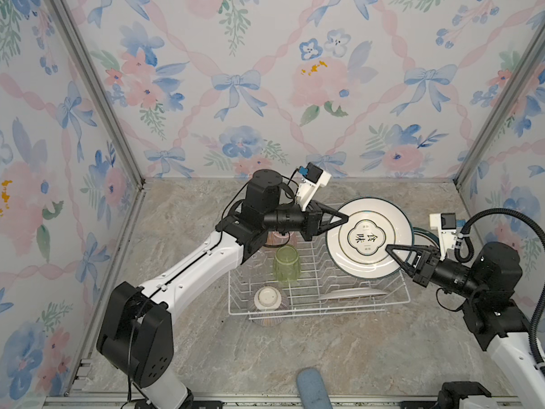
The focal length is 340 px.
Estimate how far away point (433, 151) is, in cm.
116.8
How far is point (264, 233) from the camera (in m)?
0.625
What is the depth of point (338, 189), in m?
1.207
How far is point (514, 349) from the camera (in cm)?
51.3
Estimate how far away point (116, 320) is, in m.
0.460
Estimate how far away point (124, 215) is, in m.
1.185
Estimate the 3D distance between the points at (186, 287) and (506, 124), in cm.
105.6
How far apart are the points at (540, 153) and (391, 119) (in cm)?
40.7
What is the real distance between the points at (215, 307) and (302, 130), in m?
0.617
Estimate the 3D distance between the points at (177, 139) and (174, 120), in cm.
7.6
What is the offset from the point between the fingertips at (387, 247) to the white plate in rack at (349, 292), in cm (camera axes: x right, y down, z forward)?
-5.5, 12.4, 12.9
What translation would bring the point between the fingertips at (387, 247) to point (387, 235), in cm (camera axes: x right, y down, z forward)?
-0.3, -2.5, -0.9
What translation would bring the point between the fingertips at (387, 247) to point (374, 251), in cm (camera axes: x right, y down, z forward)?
-2.4, 0.9, 0.9
